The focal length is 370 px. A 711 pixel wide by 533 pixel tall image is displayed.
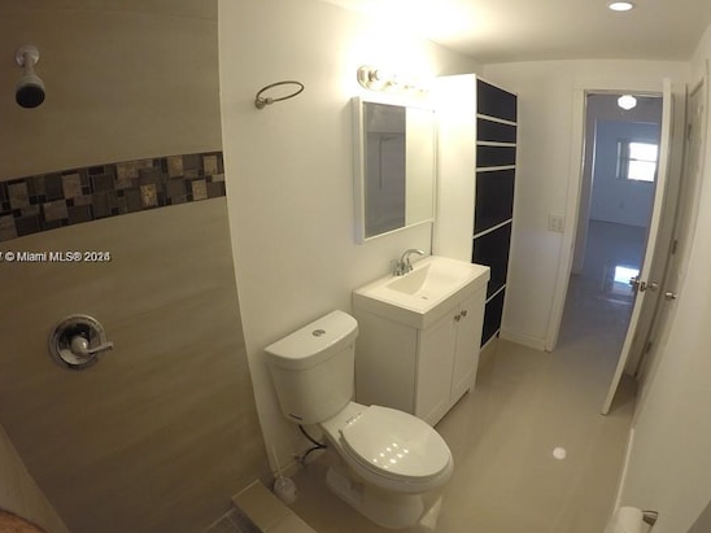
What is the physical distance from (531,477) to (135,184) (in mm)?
2234

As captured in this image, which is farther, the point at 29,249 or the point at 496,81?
the point at 496,81

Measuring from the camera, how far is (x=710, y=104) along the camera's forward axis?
1407 mm

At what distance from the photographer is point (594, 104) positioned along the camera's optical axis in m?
4.18

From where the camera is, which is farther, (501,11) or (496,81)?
(496,81)

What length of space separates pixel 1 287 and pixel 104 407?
1.64 feet

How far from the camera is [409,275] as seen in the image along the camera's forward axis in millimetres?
2305

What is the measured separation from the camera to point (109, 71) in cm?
110

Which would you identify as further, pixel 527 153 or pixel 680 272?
pixel 527 153

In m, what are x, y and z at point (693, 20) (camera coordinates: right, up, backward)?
(1.45, 1.06, -1.57)

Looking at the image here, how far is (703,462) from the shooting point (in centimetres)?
71

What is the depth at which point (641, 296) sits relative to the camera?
2.03 m

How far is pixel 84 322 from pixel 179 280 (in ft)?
1.00

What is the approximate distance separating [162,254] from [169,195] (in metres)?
0.21

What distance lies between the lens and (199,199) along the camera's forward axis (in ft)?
4.46

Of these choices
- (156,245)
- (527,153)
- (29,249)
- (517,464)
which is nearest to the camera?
(29,249)

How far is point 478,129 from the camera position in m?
2.30

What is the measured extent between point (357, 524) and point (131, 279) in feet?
4.75

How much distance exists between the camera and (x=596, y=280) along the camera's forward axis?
450cm

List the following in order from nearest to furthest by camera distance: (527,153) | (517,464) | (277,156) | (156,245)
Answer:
(156,245) < (277,156) < (517,464) < (527,153)

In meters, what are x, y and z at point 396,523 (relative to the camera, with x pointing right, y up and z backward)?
(0.18, -1.13, -1.67)

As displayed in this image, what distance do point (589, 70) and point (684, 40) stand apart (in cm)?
65

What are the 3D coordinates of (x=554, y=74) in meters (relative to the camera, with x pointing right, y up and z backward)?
(1.41, 1.36, -2.62)
